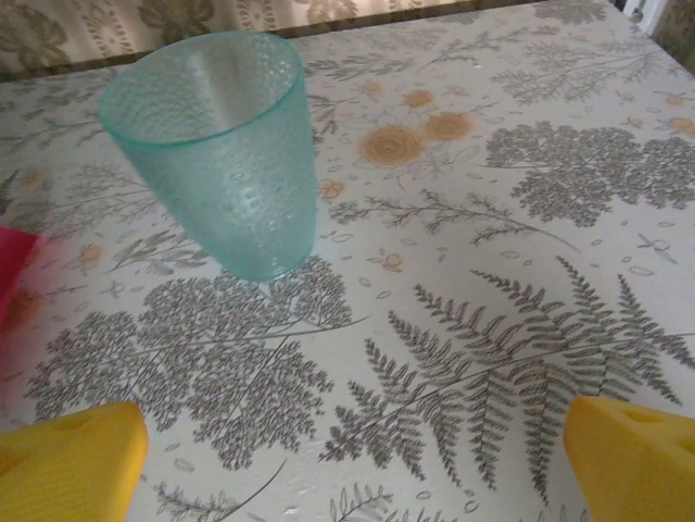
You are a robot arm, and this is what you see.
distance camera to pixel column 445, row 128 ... 28.2 cm
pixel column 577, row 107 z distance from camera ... 28.2 cm
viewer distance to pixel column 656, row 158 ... 24.5 cm
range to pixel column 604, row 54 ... 31.6 cm
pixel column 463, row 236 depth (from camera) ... 22.5 cm
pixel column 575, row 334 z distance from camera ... 18.6 cm
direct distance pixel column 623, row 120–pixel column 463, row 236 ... 14.5 cm
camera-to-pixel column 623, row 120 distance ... 26.9 cm
